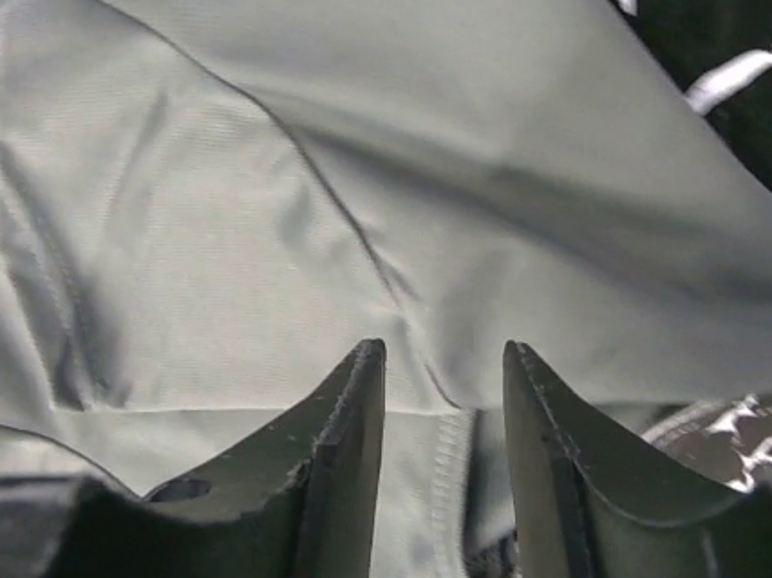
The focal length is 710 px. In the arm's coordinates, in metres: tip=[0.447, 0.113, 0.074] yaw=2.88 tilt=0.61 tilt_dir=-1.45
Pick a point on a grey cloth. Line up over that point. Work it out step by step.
Grey cloth: at (291, 102)
Going straight down, the gripper lands at: (488, 279)
Gap right in the picture ≈ -0.061 m
Gap up in the picture ≈ 0.046 m
Picture right, in the arm's axes = (cos(yaw), sin(yaw)) = (cos(2.88), sin(2.88)) = (-0.966, 0.259)
Picture up, in the arm's axes = (-sin(yaw), cos(yaw)) = (-0.259, -0.966)
Move = gap right × picture right + gap up × picture up = -0.061 × (-0.966, 0.259) + 0.046 × (-0.259, -0.966) = (0.047, -0.060) m
Goal = tip + move = (0.447, 0.113) + (0.047, -0.060) = (0.494, 0.053) m
Distance to move = √(0.047² + (-0.060)²) = 0.076 m
Lined up to begin with (within 0.02 m)? 0.076 ≥ 0.02, so no
